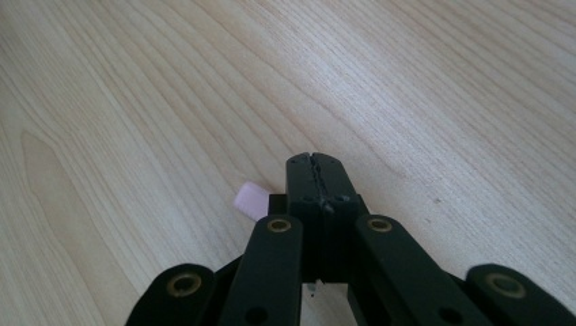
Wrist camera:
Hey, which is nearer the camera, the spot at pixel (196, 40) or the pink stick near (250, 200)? The pink stick near (250, 200)
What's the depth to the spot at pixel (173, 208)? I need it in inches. 5.1 inches
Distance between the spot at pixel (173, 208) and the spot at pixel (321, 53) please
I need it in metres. 0.093 metres
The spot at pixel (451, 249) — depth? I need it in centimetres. 10.1 centimetres
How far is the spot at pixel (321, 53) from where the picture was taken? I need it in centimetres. 12.3 centimetres
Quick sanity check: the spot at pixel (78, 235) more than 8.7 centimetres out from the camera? Yes
